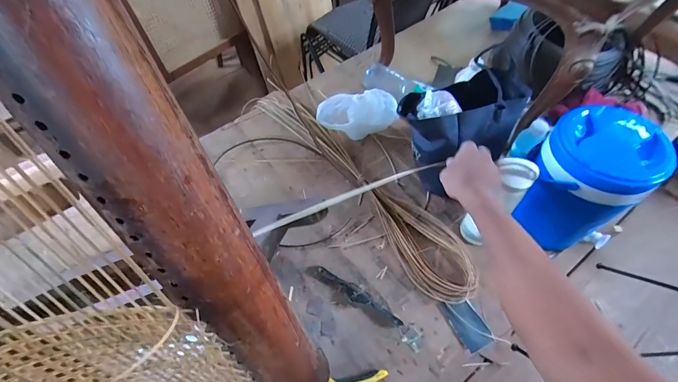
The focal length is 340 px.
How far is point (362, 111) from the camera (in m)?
0.864
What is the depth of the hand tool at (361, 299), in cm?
68.1
